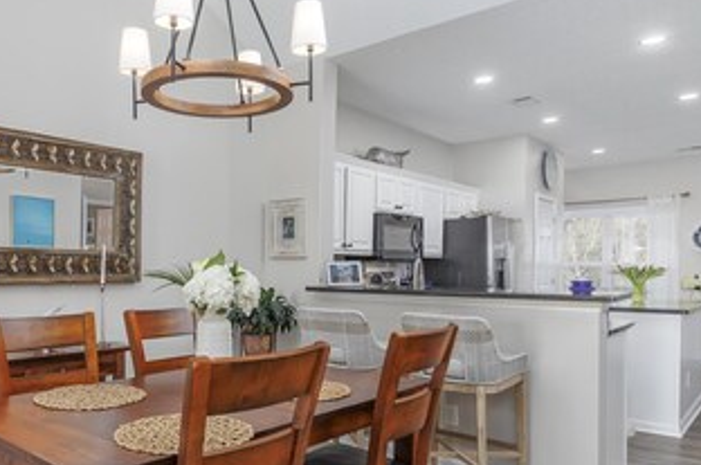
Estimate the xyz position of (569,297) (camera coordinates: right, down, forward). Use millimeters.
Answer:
(1037, 345, 3328)

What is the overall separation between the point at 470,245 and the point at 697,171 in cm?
441

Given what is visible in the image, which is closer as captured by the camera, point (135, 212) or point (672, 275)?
point (135, 212)

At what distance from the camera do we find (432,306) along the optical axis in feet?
12.1

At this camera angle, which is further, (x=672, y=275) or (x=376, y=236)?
(x=672, y=275)

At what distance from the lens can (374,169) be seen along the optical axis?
507cm

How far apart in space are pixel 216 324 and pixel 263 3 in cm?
269

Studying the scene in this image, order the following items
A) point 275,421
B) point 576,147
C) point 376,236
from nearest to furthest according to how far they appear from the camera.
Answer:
point 275,421 → point 376,236 → point 576,147

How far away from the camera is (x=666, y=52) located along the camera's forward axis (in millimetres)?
4651

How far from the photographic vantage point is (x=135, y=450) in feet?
4.44

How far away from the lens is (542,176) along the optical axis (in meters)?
7.43

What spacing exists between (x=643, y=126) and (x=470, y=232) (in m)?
2.32

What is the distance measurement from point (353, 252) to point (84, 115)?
2224mm

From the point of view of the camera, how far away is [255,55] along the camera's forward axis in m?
2.58

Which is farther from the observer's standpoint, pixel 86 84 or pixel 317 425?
pixel 86 84

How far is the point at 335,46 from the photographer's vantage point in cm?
411

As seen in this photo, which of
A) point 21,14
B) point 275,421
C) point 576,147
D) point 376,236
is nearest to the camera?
point 275,421

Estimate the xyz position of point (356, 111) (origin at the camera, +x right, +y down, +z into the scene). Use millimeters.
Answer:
(-10, -1047, 5772)

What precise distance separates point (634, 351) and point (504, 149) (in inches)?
113

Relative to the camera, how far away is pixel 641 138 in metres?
7.32

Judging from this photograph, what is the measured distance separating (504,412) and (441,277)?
241cm

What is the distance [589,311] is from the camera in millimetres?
3307

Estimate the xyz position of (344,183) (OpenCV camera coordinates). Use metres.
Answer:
(-0.08, -0.34, 4.69)
